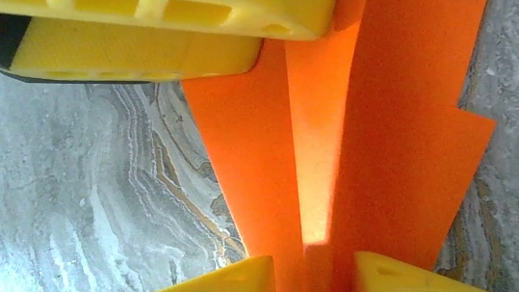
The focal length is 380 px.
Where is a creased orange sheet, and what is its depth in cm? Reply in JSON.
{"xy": [377, 186], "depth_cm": 9.1}
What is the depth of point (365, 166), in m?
0.09
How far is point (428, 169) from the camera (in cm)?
9.1
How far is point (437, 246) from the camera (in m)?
0.09
